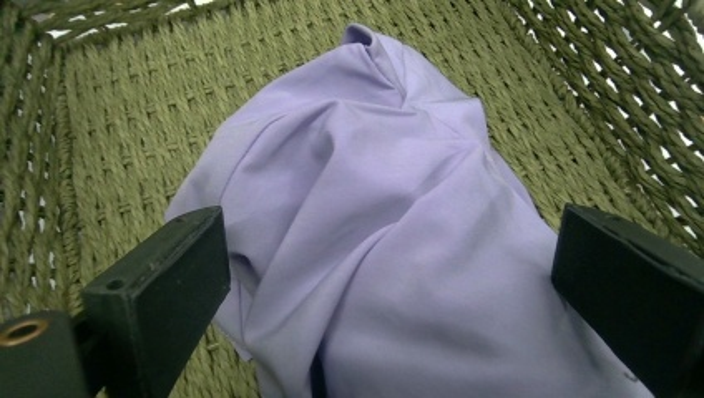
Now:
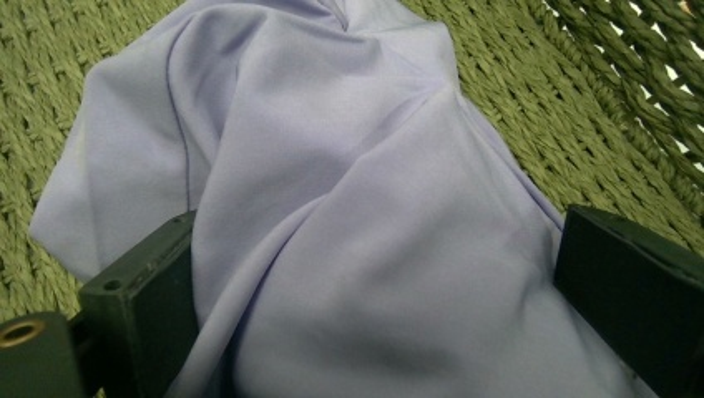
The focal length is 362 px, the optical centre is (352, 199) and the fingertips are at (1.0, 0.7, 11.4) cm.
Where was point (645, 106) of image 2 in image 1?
[644, 176]
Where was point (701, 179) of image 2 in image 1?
[689, 240]
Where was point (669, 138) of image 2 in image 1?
[664, 204]
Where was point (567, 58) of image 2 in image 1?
[582, 130]
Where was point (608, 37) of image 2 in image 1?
[616, 118]
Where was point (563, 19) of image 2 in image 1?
[581, 98]
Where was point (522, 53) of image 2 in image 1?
[545, 123]
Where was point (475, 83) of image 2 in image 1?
[506, 144]
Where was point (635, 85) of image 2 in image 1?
[637, 158]
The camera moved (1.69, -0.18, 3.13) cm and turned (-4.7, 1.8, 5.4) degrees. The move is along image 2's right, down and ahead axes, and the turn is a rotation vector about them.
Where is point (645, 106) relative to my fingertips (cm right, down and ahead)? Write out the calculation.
Same point in image 1: (644, 176)
Lens distortion: small, but the point shifts too little to triangulate reliably
Depth by eye: about 12.5 cm
Right of the camera = (x - centre x) * depth / focal length = (645 - 352) * 12.5 / 362 = 10.1 cm
Down from the camera = (y - centre y) * depth / focal length = (106 - 199) * 12.5 / 362 = -3.2 cm
From the fingertips = (right, down, depth) - fingertips = (10.1, -3.2, 12.5) - (1.0, 0.7, 11.4) = (9.1, -3.9, 1.1) cm
Between the fingers? no
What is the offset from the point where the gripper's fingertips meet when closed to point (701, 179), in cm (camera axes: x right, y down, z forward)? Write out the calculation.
Same point in image 1: (689, 240)
Lens distortion: small
With the camera's turn undone = (689, 240) rotated by (4.7, -1.8, -5.4) degrees = (669, 179)
Parallax in x = 669 - 701 = -32 px
Pixels from centre = 669 - 352 = 317 px
Depth = (focal length * move right - pixels from centre * move ahead) / parallax = (362 * 1.69 - 317 * 3.13) / (-32) = (611.78 - 992.21) / (-32) = -380.43 / (-32) = 11.9 cm
Right of the camera = (x - centre x) * depth / focal length = (701 - 352) * 11.9 / 362 = 11.5 cm
Down from the camera = (y - centre y) * depth / focal length = (179 - 199) * 11.9 / 362 = -0.7 cm
From the fingertips = (right, down, depth) - fingertips = (11.5, -0.7, 11.9) - (1.0, 0.7, 11.4) = (10.5, -1.4, 0.5) cm
Between the fingers? no
